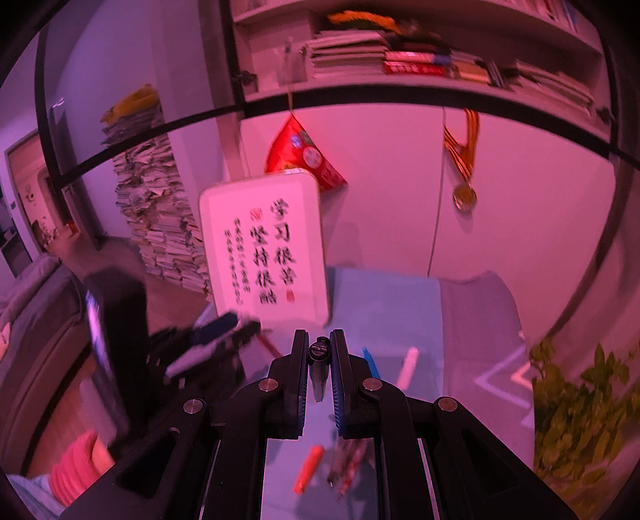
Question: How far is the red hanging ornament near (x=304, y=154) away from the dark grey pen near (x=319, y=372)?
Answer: roughly 47.4 cm

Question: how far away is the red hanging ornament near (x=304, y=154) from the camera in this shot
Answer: roughly 48.0 cm

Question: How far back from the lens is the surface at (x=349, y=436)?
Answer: roughly 6.7 cm

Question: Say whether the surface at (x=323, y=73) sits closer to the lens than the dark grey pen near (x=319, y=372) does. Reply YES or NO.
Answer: NO

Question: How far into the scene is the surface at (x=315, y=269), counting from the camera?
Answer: roughly 36.0 cm

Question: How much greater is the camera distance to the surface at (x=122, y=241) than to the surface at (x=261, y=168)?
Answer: roughly 143.7 cm

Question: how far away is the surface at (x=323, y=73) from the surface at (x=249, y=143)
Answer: roughly 27.5 cm

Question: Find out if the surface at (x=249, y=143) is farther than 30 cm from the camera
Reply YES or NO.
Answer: YES

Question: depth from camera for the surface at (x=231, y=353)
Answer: roughly 17.5 cm

